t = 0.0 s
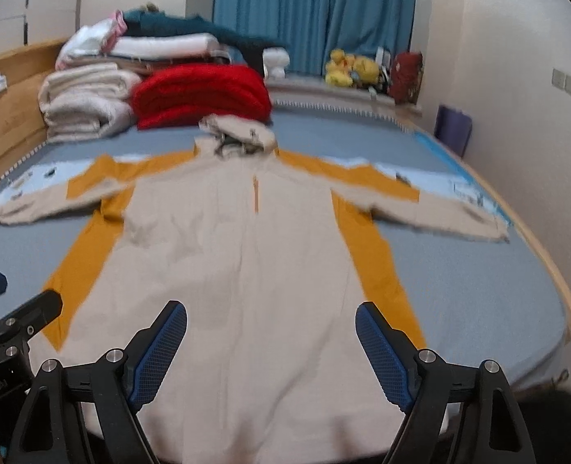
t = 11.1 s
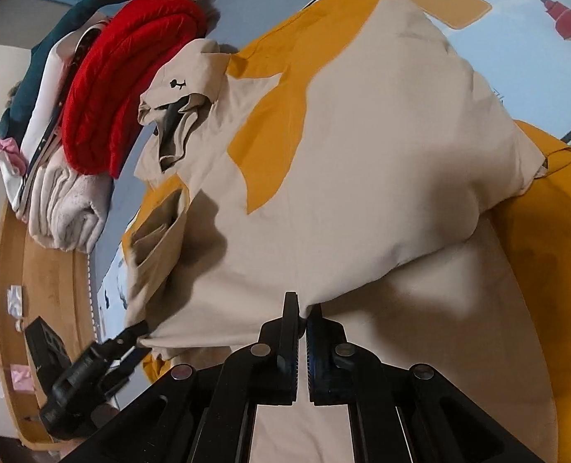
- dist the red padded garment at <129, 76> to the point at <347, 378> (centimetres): 67
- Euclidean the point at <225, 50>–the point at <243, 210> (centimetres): 33
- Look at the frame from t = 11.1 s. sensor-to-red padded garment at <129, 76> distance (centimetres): 43
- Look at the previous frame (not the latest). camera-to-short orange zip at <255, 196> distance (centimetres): 54
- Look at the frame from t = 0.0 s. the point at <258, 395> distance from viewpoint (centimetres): 24
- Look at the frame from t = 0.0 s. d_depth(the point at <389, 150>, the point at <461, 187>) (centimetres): 17
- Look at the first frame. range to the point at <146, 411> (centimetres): 19
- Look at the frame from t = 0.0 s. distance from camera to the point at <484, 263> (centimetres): 45
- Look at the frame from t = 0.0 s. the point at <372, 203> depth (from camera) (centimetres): 53
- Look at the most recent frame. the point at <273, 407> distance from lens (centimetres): 18
